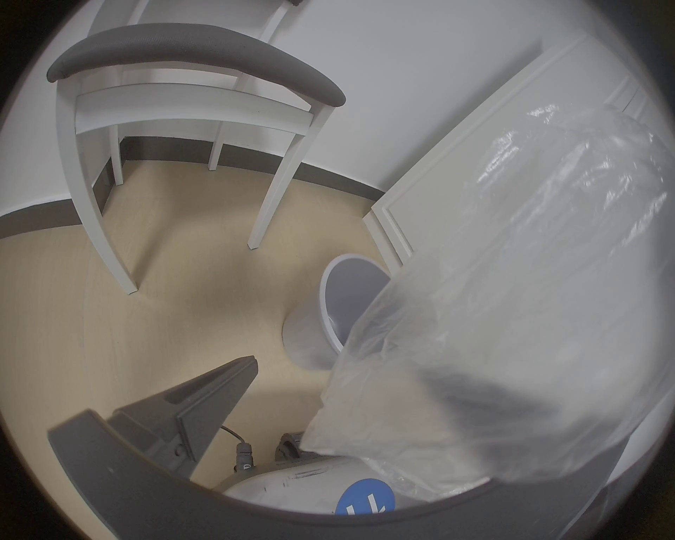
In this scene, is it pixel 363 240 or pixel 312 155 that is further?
pixel 363 240

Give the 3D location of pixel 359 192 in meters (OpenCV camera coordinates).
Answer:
(0.139, -0.486, 1.077)

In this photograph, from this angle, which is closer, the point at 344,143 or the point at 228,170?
the point at 228,170

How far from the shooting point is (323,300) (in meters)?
0.264

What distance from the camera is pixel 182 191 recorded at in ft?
1.406

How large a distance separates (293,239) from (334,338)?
1.468ft

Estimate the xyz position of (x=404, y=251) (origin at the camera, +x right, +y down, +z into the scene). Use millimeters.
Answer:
(303, -85, 789)

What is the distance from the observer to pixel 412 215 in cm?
74.8

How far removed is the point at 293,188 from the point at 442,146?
0.669 metres

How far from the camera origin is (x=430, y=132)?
77.6cm

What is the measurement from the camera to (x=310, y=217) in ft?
2.377

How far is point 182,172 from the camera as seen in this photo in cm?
45.1

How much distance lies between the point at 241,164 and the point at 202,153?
16.0 centimetres

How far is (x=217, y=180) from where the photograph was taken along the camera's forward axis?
527 millimetres

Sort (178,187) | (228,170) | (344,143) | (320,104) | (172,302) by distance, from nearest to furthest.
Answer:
(320,104) → (172,302) → (178,187) → (228,170) → (344,143)

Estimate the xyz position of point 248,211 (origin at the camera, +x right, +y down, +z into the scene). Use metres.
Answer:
(-0.297, -0.197, 0.552)

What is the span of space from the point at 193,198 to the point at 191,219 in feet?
0.287

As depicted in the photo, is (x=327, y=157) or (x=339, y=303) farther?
(x=327, y=157)

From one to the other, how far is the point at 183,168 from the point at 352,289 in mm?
697

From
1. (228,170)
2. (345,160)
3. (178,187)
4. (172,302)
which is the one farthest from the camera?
(345,160)

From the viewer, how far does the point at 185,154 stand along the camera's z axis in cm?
45.1

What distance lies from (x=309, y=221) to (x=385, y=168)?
61.6 centimetres

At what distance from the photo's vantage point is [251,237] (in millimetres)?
468
